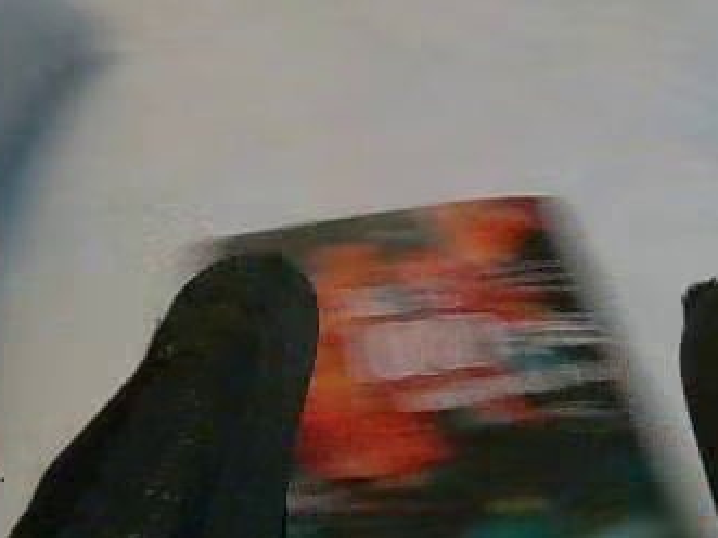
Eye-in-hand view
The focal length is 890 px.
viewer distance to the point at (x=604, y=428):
26.9 centimetres
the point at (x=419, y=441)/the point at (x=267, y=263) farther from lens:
the point at (x=419, y=441)
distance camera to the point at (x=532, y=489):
25.3 centimetres
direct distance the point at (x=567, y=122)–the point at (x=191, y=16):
19.3 centimetres
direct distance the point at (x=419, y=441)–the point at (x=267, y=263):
17.5 centimetres
